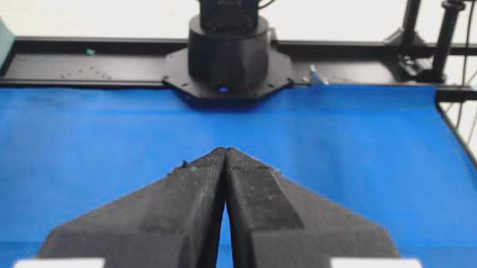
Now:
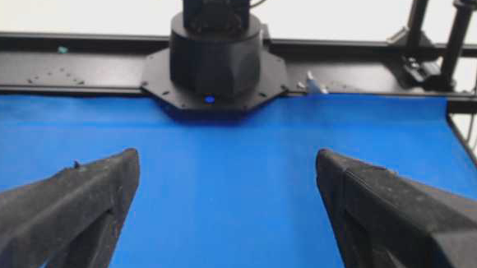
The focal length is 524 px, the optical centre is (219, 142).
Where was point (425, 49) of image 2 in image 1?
[419, 48]
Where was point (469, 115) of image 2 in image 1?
[457, 103]
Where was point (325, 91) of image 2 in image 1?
[326, 83]
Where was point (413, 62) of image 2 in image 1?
[408, 60]
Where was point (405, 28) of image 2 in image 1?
[400, 29]
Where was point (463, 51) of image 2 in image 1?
[451, 49]
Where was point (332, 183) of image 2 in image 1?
on the gripper
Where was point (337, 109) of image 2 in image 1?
[337, 98]
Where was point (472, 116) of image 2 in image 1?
[460, 104]
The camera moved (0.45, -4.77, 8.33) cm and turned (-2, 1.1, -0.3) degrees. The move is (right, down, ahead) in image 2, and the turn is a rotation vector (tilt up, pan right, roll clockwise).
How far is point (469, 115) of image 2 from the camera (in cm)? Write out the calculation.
Same point in image 1: (457, 103)
Lens distortion: small
With the camera's turn undone = (457, 103) rotated by (2, -1.1, 0.3) degrees = (446, 86)
Parallax in y = 86 - 115 = -29 px
Pixels from centre = 86 - 142 = -56 px
Depth = (focal length * move down - pixels from centre * move ahead) / parallax = (524 * (-4.77) - (-56) * 8.33) / (-29) = (-2499.48 - (-466.48)) / (-29) = -2033 / (-29) = 70.1 cm
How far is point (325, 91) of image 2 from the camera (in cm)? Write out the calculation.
Same point in image 1: (326, 83)
Lens distortion: small
With the camera's turn undone = (326, 83) rotated by (2, -1.1, 0.3) degrees = (316, 65)
Parallax in y = 65 - 91 = -26 px
Pixels from centre = 65 - 142 = -77 px
Depth = (focal length * move down - pixels from centre * move ahead) / parallax = (524 * (-4.77) - (-77) * 8.33) / (-26) = (-2499.48 - (-641.41)) / (-26) = -1858.07 / (-26) = 71.5 cm
